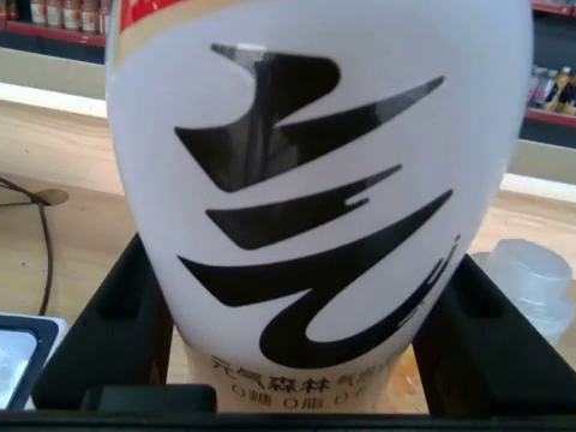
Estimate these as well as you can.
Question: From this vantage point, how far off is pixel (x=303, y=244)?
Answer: 6.2 cm

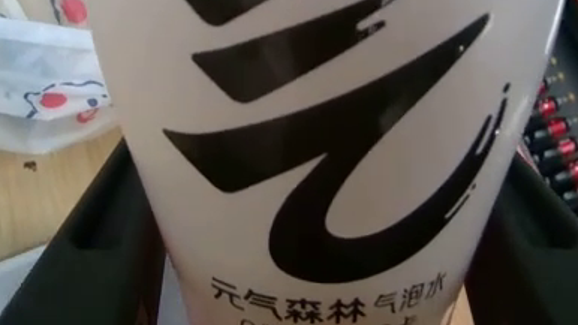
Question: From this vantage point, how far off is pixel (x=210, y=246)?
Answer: 7.9 cm

